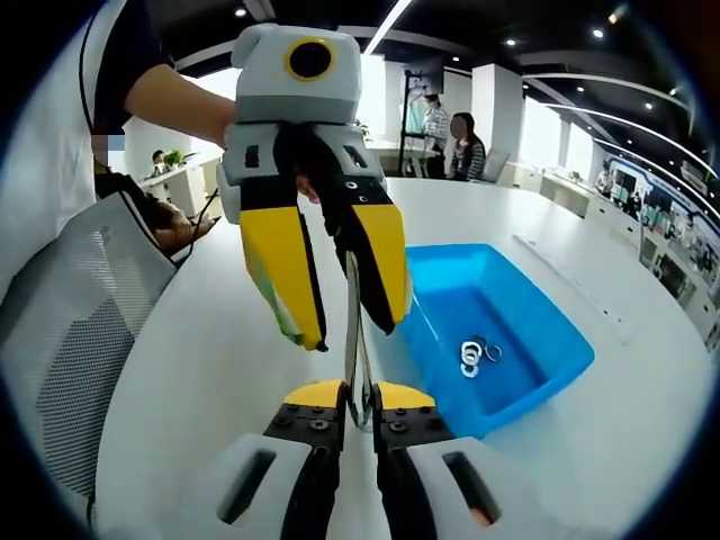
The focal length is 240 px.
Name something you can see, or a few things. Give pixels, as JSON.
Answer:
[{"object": "tweezers", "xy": [354, 339]}]

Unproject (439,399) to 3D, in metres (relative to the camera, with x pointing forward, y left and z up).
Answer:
(0.132, -0.050, -0.080)

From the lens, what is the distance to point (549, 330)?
0.482 ft

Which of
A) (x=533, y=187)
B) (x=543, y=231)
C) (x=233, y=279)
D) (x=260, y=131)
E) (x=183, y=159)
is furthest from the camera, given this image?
(x=183, y=159)

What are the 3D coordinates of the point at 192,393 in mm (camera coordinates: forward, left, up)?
(134, 130, -91)

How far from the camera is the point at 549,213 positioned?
56.6 cm

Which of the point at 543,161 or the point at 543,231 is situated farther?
the point at 543,161

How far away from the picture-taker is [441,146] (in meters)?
2.109

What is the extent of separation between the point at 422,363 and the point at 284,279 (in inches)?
4.99

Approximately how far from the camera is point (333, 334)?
0.197 meters

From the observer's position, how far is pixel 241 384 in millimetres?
149

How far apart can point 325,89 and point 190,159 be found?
4.471m

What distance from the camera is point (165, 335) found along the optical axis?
0.576 ft

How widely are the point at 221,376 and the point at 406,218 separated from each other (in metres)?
0.376

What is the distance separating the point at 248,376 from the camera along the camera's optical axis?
156mm

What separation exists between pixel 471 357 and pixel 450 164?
2.552 m

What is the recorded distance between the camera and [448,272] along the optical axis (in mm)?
232

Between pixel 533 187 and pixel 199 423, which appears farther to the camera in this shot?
pixel 533 187
